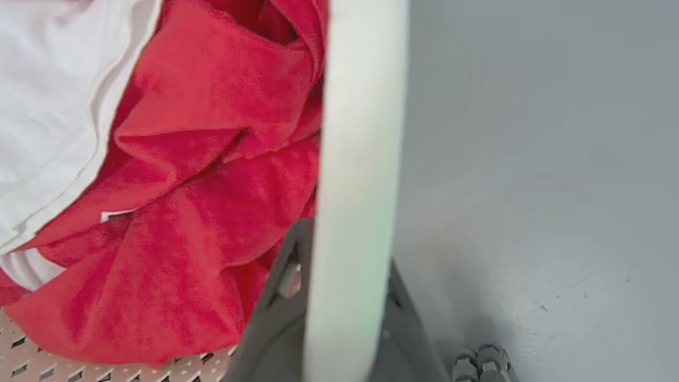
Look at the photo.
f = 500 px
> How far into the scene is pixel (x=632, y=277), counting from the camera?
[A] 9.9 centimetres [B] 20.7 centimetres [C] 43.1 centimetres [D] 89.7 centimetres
[C] 43.1 centimetres
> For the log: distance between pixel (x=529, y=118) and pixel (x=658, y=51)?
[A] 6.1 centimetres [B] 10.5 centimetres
[B] 10.5 centimetres
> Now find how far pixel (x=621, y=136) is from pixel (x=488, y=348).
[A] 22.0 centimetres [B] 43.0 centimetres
[A] 22.0 centimetres
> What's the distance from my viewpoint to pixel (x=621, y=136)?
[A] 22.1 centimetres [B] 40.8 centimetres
[B] 40.8 centimetres
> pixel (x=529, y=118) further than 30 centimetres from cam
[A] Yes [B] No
[A] Yes
